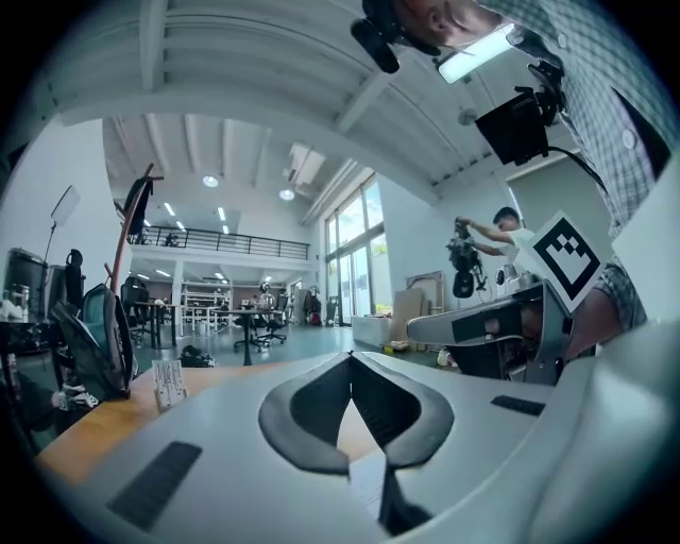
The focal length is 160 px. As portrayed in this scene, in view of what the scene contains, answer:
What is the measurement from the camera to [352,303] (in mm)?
4382

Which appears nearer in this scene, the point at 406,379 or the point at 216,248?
the point at 406,379

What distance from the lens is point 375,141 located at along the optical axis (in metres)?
1.591

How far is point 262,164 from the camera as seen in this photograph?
12.874ft

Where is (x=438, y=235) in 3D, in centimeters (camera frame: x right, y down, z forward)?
(152.2, -61.7, 242.2)

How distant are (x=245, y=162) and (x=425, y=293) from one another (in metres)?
5.730

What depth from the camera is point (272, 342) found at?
2.859 meters

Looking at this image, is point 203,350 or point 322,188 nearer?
point 203,350

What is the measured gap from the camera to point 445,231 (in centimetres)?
231.9

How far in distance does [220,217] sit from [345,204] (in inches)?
167.02

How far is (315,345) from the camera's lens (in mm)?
2750

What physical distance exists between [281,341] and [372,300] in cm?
224.4

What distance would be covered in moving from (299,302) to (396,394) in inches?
224.03

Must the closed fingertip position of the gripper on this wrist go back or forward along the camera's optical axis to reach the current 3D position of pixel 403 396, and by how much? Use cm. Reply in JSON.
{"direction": "back", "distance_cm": 5.0}

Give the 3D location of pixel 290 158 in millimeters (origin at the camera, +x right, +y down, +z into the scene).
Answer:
(-1599, -3268, 3918)

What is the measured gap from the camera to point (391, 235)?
10.543 feet

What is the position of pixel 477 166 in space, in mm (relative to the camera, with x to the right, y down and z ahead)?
(2006, -1629, 1778)

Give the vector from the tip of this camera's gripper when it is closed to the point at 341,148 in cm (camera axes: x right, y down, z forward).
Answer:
(-5.9, -138.4, 135.8)

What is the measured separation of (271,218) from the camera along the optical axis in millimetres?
5433

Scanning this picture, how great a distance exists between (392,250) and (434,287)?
1.147m

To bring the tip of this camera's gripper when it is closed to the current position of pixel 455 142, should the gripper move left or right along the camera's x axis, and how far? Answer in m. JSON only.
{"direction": "right", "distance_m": 1.404}

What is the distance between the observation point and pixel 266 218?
5321mm

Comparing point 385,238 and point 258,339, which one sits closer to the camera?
point 258,339

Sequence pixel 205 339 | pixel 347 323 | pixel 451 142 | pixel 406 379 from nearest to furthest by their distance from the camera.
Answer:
pixel 406 379 < pixel 451 142 < pixel 205 339 < pixel 347 323

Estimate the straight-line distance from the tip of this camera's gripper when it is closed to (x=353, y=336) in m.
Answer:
3.447

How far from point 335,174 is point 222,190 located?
3829 mm

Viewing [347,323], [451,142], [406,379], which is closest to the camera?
[406,379]
